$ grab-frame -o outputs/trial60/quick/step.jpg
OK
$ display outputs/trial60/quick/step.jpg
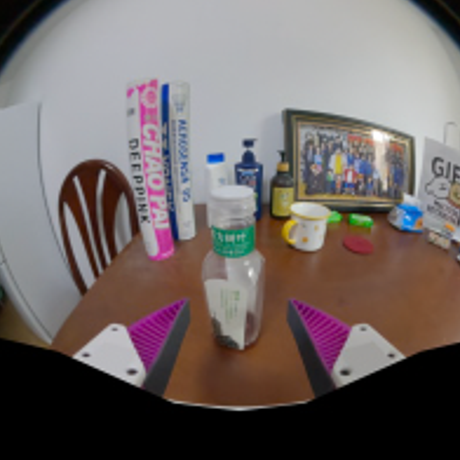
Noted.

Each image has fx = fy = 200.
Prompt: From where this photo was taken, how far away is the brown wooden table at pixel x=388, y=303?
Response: 0.264 meters

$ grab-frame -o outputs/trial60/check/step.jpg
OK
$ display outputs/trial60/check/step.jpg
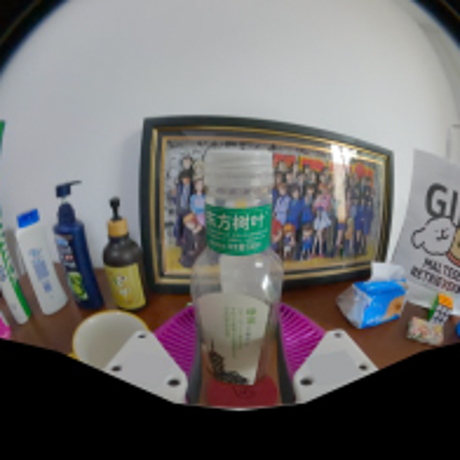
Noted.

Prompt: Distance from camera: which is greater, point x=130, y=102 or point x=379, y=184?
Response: Point x=379, y=184

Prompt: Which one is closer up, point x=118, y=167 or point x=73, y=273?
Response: Point x=73, y=273

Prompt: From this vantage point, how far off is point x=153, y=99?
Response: 0.354 meters

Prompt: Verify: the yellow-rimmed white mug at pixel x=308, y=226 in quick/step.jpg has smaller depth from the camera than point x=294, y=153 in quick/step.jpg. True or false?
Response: True

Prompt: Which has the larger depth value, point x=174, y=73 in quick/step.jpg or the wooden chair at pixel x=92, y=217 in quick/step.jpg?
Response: The wooden chair at pixel x=92, y=217 in quick/step.jpg

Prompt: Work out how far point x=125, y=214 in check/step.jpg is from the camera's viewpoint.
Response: 0.421 meters

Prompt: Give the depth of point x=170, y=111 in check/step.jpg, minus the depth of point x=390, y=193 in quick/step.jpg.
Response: -0.245 meters

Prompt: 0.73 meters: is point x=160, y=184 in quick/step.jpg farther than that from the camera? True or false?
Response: False

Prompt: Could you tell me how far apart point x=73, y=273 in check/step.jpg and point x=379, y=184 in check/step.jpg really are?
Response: 0.693 meters

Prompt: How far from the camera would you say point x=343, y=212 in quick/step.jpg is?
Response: 0.642 meters

